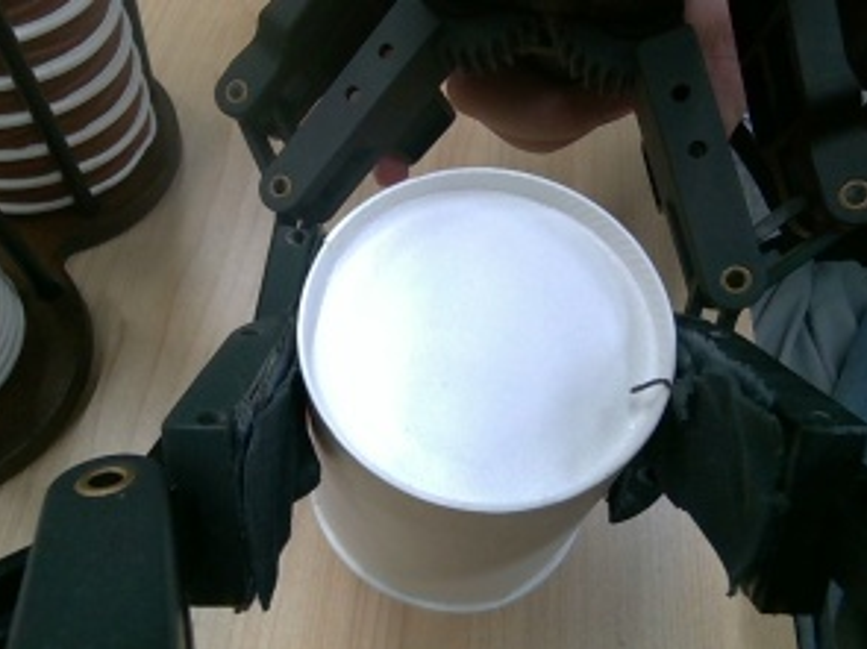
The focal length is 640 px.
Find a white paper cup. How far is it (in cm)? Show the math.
Pixel: (486, 318)
Edge pixels: (310, 390), (665, 390)
Size in the image = 665 - 310 = 355 px
Real size ≈ 4.9 cm
Depth = focal length * real size / size in the image = 640 * 4.9 / 355 = 8.8 cm
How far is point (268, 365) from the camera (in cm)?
8.6
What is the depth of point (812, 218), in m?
0.110
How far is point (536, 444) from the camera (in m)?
0.084
